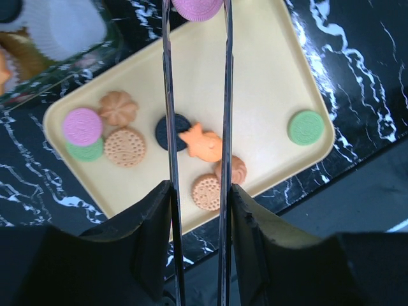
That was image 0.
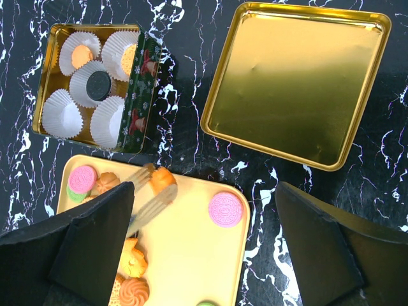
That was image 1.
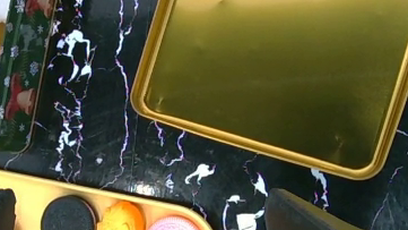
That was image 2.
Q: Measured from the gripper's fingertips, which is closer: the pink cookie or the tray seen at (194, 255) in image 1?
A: pink cookie
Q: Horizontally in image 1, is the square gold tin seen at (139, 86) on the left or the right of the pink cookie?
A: left
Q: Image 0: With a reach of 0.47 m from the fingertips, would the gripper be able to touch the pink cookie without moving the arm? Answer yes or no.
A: Yes
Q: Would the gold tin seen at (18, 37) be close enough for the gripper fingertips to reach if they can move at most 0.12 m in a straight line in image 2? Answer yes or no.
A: No
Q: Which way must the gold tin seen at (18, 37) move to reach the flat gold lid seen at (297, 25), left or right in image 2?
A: right
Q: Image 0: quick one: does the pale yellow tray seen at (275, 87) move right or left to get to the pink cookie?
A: left
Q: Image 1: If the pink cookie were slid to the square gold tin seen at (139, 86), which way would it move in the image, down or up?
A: up
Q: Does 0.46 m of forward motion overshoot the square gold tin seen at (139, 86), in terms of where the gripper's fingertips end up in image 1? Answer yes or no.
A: Yes
